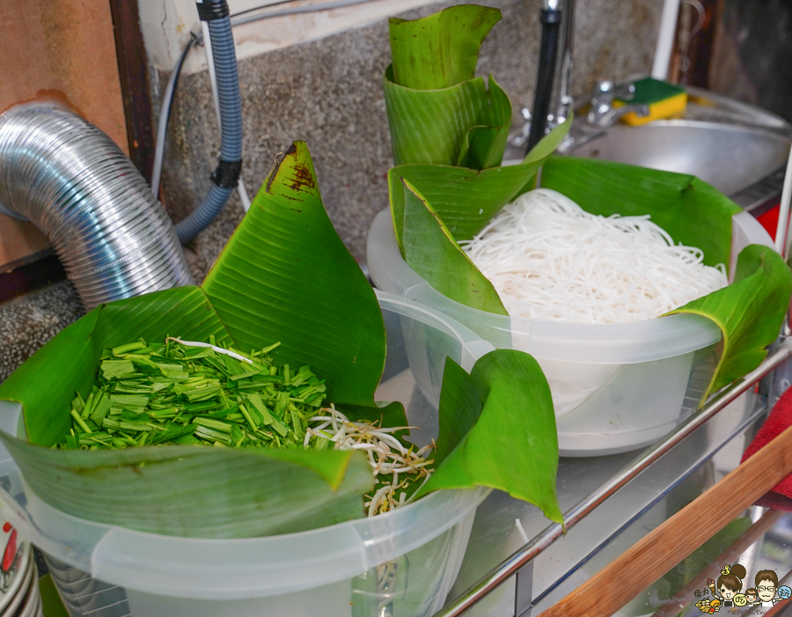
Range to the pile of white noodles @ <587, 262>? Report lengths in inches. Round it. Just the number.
41

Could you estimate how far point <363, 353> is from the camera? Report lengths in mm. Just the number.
921

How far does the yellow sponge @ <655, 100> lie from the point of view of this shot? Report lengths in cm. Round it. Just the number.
158

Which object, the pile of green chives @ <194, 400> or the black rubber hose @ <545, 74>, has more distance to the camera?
black rubber hose

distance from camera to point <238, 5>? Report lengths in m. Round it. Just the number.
1.07

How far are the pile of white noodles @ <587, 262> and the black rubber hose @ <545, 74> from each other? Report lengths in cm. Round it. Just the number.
38

